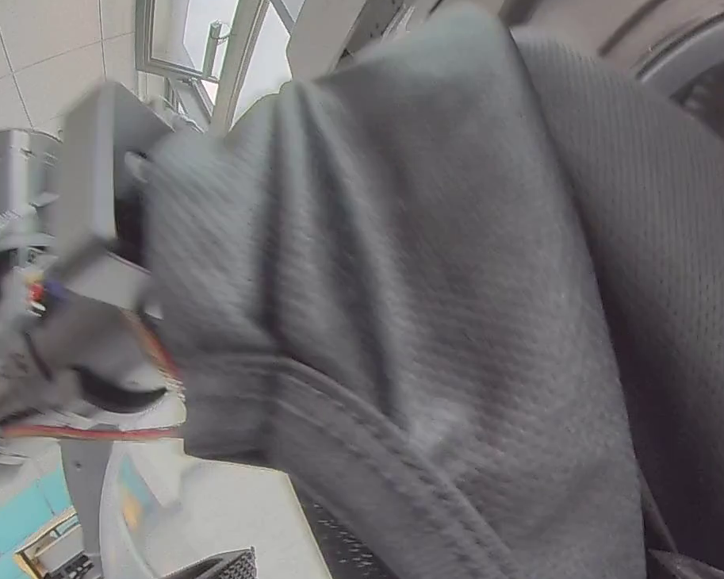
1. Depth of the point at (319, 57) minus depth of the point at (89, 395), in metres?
0.212
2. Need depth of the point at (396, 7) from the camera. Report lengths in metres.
0.236
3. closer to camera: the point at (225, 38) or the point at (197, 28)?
point at (225, 38)
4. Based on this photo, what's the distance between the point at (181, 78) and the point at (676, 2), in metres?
3.208
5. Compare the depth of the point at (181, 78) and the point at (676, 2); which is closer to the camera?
point at (676, 2)
